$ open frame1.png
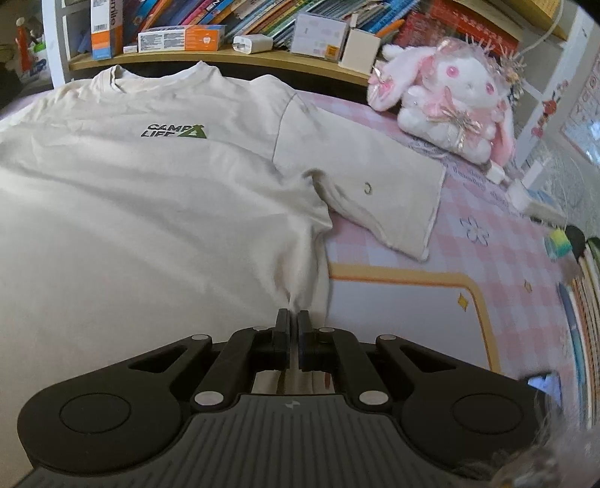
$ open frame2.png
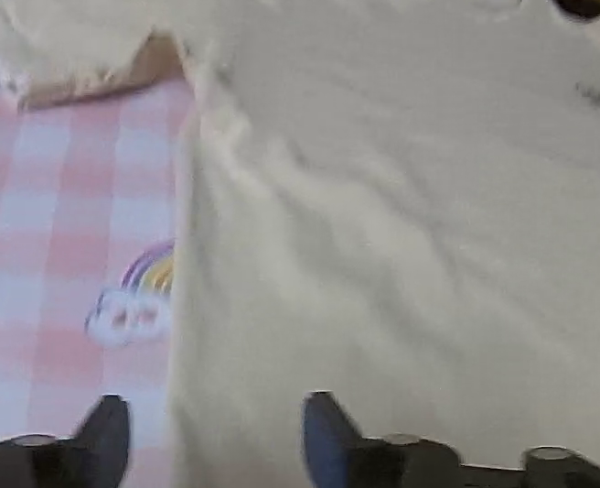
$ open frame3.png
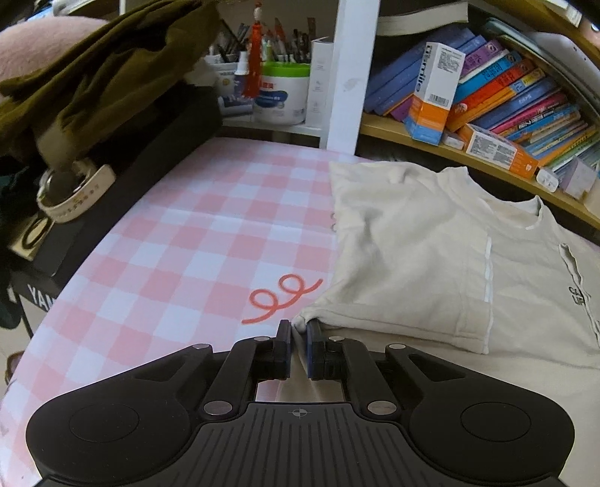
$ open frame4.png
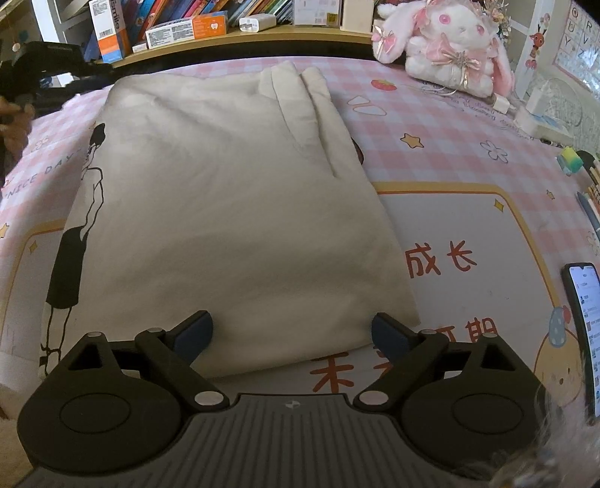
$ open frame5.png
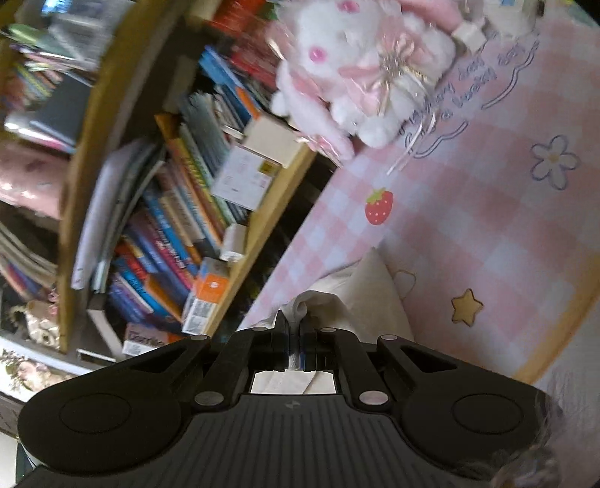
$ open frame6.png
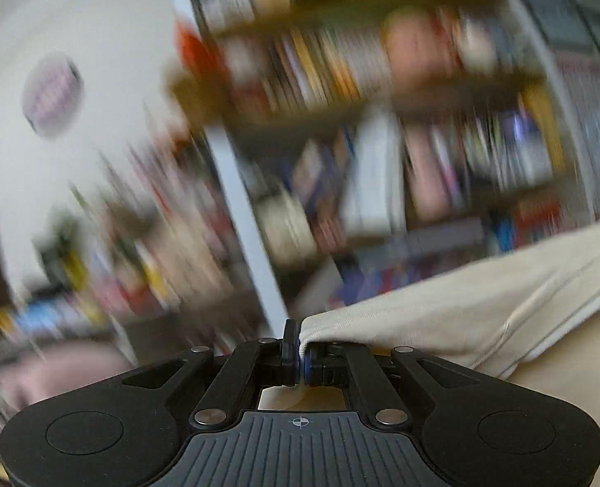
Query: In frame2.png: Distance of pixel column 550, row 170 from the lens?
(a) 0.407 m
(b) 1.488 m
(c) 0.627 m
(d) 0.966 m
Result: (a)
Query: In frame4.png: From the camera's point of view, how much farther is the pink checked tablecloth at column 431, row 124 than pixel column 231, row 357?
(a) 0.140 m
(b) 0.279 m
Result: (a)
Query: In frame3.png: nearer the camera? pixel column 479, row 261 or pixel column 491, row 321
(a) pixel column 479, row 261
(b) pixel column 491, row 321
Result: (b)
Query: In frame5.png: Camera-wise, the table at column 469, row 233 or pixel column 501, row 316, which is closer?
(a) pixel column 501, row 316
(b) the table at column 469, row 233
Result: (a)
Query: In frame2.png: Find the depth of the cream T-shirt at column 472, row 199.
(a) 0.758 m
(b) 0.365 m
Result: (b)
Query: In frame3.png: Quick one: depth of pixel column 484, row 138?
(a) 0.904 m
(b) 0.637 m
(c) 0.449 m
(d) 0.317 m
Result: (d)
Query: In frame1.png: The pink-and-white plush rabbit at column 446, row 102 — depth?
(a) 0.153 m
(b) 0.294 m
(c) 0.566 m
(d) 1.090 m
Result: (b)
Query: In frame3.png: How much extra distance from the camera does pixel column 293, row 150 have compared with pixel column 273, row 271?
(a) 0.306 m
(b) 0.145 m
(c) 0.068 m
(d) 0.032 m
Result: (b)
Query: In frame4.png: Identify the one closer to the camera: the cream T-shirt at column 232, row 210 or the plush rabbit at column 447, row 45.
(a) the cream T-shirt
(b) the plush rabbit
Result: (a)
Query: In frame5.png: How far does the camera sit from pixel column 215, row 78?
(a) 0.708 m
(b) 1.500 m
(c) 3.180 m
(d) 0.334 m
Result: (d)
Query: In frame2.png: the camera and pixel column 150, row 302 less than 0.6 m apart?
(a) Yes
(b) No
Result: (a)
